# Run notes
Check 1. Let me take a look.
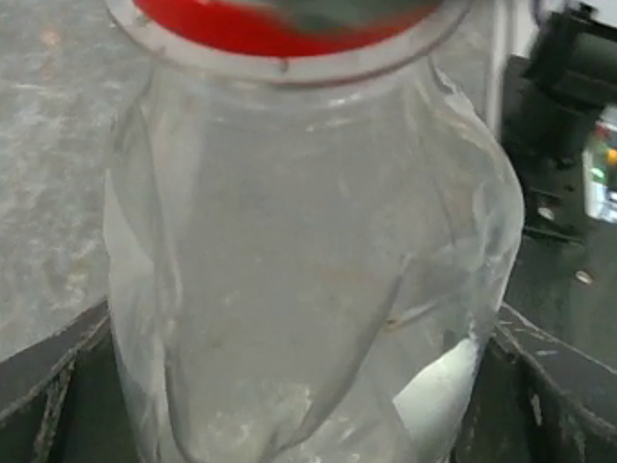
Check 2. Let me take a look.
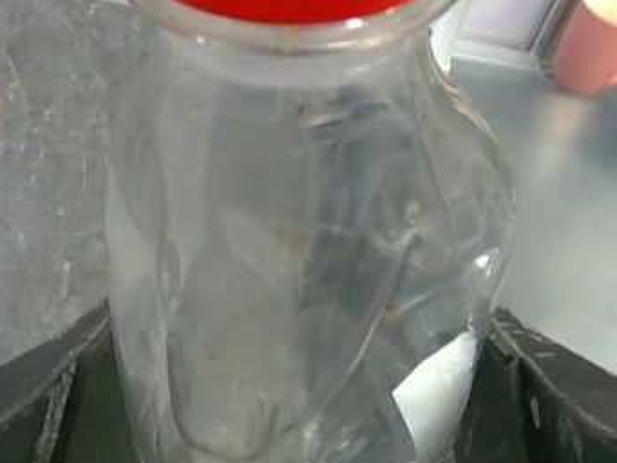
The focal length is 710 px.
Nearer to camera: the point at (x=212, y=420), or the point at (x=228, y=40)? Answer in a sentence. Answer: Looking at the point at (x=212, y=420) and the point at (x=228, y=40), the camera sits closer to the point at (x=228, y=40).
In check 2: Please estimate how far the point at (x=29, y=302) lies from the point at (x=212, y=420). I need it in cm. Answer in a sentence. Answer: From the point at (x=29, y=302) to the point at (x=212, y=420) it is 45.6cm.
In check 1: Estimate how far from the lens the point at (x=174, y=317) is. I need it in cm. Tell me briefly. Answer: Measured from the camera, the point at (x=174, y=317) is 8.6cm away.
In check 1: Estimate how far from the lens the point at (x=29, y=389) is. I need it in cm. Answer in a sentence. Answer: The distance between the lens and the point at (x=29, y=389) is 8.9cm.
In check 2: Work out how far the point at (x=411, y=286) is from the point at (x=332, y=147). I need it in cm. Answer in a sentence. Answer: The distance of the point at (x=411, y=286) from the point at (x=332, y=147) is about 1.9cm.
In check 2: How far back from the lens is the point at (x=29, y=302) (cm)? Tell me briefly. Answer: The point at (x=29, y=302) appears at a camera distance of 50.3cm.
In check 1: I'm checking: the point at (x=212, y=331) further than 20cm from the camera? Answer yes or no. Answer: No.
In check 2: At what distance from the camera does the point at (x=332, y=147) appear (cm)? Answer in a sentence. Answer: The distance from the camera to the point at (x=332, y=147) is 7.2cm.
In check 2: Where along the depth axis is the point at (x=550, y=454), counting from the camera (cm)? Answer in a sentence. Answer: Looking through the camera, the point at (x=550, y=454) is about 8.5cm away.
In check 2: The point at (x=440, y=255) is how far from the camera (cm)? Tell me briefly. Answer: The point at (x=440, y=255) sits 8.1cm from the camera.
